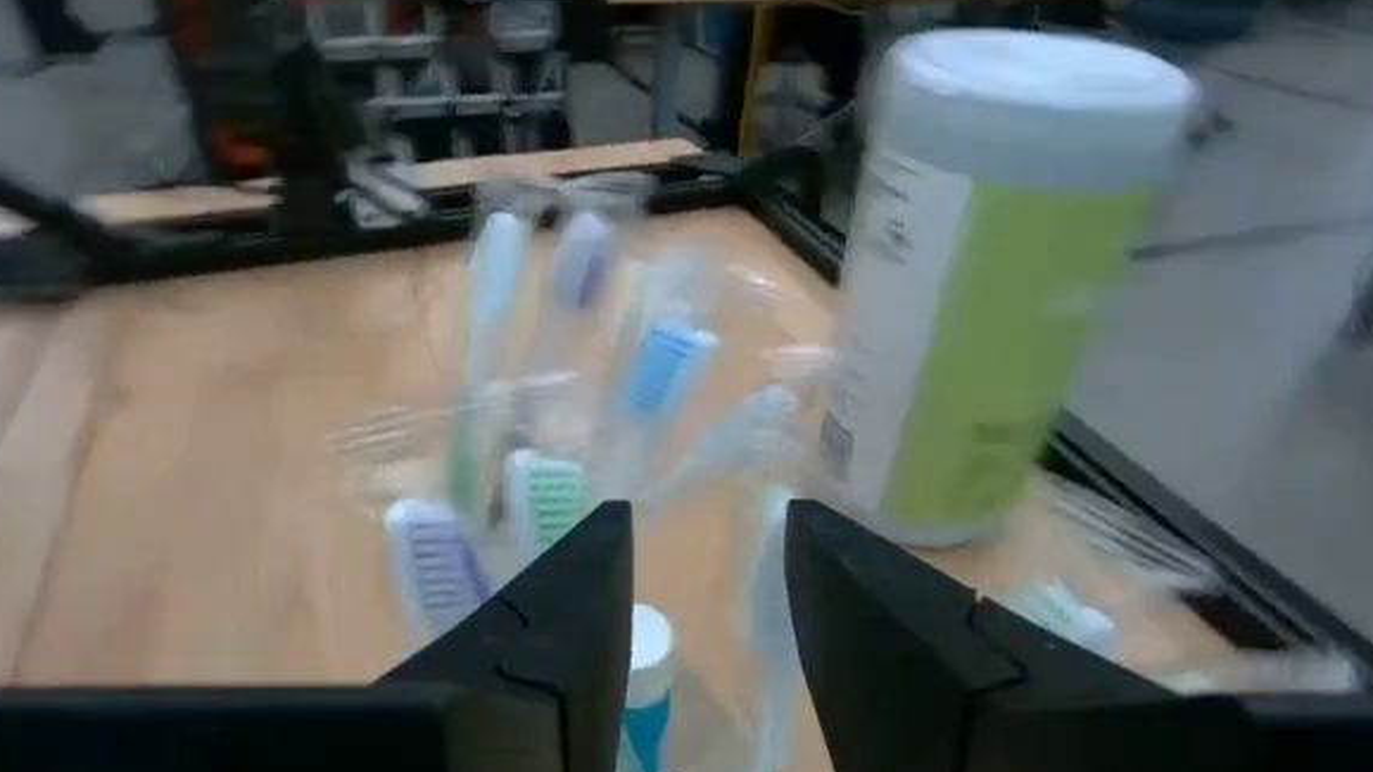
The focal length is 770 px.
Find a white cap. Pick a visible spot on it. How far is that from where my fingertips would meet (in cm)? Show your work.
Where the fingertips would meet: pixel (707, 529), depth ~ 10.9 cm
White cap: pixel (654, 671), depth ~ 21.1 cm
Forward = object depth - fingertip depth = 21.1 - 10.9 = 10.2 cm
Right of the fingertips ~ -0.5 cm
Down from the fingertips ~ 5.6 cm
Total distance = sqrt(forward**2 + right**2 + down**2) = sqrt(10.2**2 + (-0.5)**2 + 5.6**2) = 11.6 cm
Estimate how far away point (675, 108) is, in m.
2.623
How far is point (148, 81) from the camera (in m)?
2.243
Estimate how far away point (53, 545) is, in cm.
36.2
